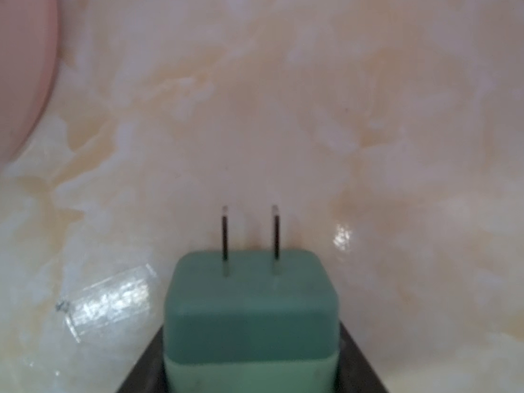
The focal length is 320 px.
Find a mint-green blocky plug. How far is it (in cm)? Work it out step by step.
Position in the image: (253, 303)
Edges: (164, 323), (339, 323)
Size in the image = 339 - 164 = 175 px
True size ≈ 3.9 cm
Depth = focal length · true size / size in the image = 320 · 3.9 / 175 = 7.1 cm
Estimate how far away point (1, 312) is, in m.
0.10
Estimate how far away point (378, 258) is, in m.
0.10
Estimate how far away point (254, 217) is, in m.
0.09
